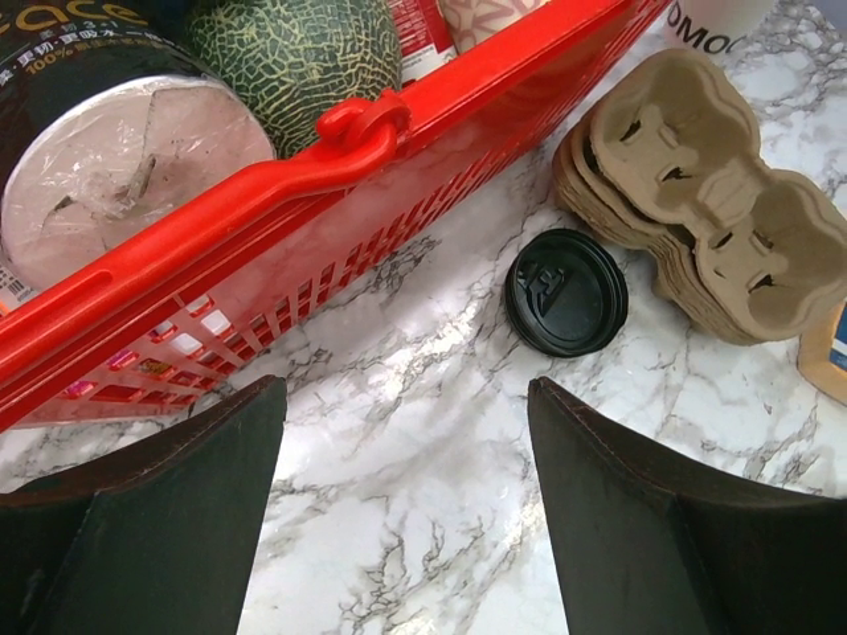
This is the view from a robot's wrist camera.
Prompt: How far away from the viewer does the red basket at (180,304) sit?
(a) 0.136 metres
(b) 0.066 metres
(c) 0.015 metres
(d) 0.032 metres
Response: a

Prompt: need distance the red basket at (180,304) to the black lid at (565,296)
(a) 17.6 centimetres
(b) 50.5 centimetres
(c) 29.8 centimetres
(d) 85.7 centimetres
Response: c

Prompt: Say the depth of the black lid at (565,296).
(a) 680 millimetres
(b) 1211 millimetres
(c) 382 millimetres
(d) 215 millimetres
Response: c

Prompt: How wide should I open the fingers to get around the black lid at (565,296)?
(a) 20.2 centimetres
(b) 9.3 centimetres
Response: b

